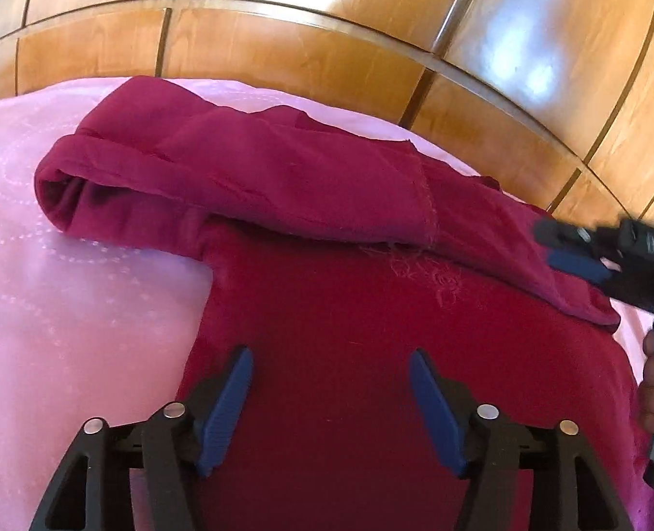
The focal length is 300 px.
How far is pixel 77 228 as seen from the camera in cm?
11.4

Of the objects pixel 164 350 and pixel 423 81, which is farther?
pixel 423 81

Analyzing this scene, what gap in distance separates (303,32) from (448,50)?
0.681 ft

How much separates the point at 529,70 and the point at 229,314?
53.7cm

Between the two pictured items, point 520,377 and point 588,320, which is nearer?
point 520,377

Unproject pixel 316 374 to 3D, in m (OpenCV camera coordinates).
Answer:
(-0.004, 0.043, 0.113)

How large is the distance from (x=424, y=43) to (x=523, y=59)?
0.171 metres

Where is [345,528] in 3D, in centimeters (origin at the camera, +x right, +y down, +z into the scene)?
(0.6, 8.6, 7.0)

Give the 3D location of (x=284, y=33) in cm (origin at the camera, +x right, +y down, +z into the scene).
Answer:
(-6.0, -32.1, 31.8)

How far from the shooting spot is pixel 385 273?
167mm

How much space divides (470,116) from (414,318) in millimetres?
408

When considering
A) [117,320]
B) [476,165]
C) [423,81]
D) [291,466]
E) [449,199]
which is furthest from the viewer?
[476,165]

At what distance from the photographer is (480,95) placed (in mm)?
370

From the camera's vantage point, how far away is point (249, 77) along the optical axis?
1.188 ft

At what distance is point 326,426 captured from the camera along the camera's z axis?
9.8 cm

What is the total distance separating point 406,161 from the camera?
216 millimetres

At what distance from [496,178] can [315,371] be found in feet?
1.708

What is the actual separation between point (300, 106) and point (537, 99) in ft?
1.300

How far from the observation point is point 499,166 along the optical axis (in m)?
0.455

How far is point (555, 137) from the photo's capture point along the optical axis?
0.397 meters

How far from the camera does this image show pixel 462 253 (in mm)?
196

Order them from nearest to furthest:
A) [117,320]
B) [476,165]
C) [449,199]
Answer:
[117,320] → [449,199] → [476,165]

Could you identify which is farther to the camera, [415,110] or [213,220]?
[415,110]
